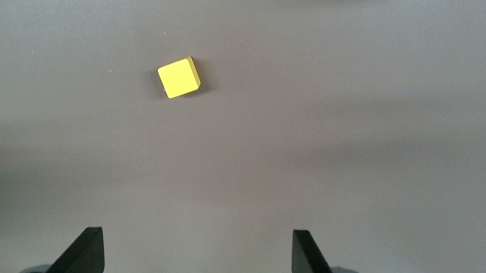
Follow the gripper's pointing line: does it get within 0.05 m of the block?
No
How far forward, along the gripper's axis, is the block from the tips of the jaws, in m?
About 0.339 m
